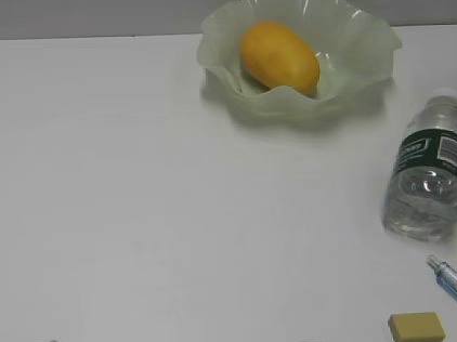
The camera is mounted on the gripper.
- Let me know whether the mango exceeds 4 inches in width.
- No.
